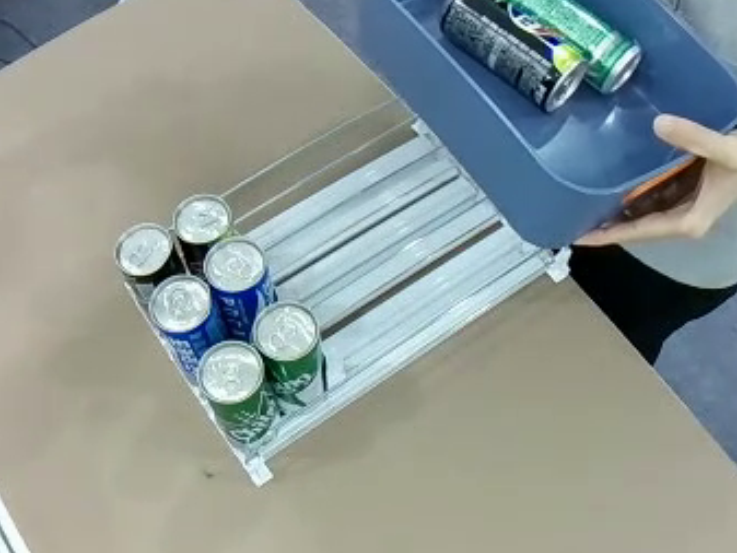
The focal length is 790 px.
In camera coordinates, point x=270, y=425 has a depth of 26.6 in.
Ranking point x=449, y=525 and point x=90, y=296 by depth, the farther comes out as point x=90, y=296.
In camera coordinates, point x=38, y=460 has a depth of 27.7 in.
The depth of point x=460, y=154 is 23.2 in.
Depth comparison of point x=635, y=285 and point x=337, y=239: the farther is point x=635, y=285.
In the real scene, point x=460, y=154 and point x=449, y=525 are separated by 12.8 in, point to point.
